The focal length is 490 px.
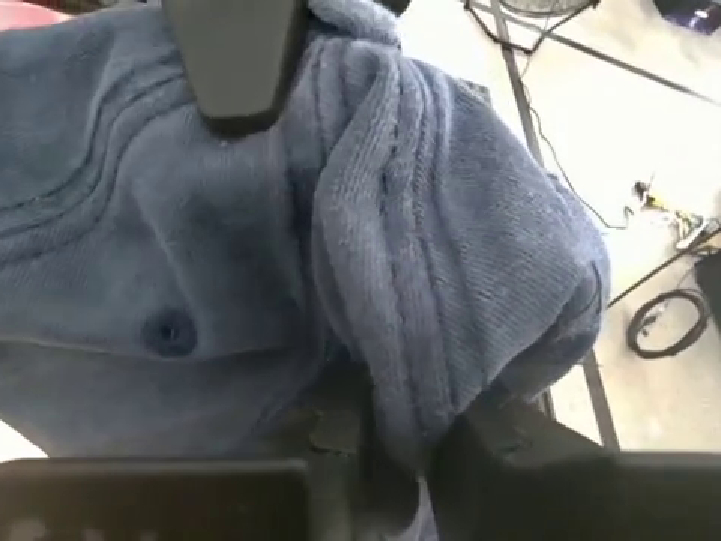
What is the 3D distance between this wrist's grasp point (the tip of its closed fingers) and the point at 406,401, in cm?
3.4

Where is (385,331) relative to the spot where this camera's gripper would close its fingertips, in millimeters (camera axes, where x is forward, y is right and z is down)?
(-35, -4, -10)

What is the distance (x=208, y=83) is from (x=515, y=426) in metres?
0.065

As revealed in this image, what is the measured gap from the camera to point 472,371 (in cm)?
7.4

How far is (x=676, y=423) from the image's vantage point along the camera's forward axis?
1.803 m

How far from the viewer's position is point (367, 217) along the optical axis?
0.075 m

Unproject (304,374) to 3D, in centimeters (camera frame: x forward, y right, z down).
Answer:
(9.8, -1.1, 2.1)

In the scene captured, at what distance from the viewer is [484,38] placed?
8.626 feet

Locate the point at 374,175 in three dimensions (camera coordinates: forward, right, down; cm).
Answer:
(7.7, 0.2, -1.5)

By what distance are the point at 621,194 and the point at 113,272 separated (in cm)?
268.9

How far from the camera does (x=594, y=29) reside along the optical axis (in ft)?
10.451

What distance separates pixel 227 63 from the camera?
69 mm

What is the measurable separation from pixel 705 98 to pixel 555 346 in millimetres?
4111

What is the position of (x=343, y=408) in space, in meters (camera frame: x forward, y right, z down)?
(0.070, -0.003, 0.020)

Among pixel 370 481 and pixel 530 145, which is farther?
pixel 530 145

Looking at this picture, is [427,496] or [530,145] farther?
[530,145]

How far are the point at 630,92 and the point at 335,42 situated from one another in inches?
136.51

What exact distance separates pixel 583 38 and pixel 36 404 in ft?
11.830

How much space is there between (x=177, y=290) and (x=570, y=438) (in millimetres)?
71

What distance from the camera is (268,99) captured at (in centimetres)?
6.9

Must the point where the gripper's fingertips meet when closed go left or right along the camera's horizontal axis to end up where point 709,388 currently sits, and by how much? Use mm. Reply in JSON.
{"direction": "right", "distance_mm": 1388}

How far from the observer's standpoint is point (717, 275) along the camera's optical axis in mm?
2208

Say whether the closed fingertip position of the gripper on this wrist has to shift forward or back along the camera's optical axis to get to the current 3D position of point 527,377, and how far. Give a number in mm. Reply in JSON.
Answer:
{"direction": "back", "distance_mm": 22}

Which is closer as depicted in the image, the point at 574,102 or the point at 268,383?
the point at 268,383

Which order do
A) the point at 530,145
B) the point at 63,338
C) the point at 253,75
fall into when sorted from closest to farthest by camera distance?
1. the point at 253,75
2. the point at 63,338
3. the point at 530,145

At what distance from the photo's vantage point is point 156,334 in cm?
9.5

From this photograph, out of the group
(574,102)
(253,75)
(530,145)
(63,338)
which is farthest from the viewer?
(574,102)
